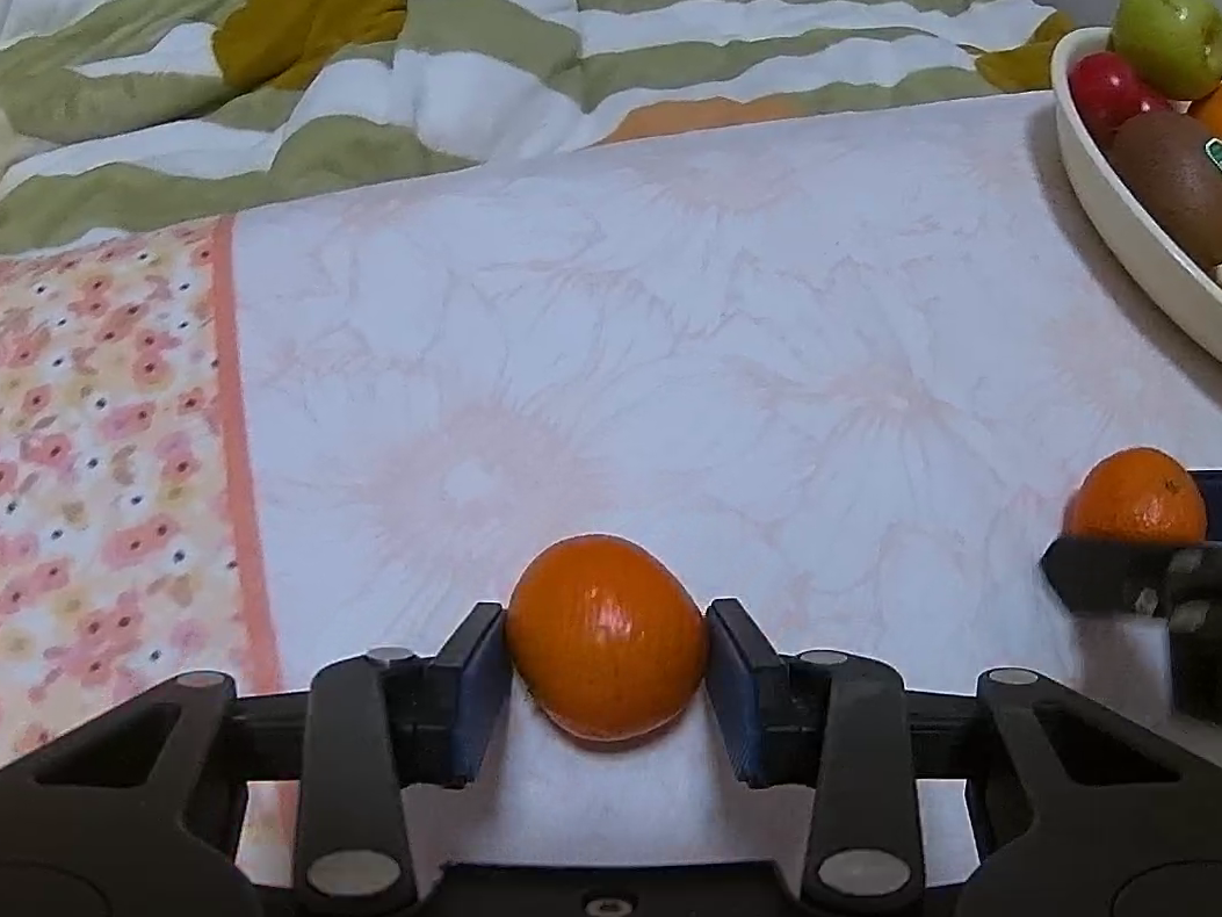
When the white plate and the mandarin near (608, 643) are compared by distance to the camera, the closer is the mandarin.
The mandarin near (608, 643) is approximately 1.2 inches in width.
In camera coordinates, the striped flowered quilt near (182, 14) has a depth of 21.7 inches.
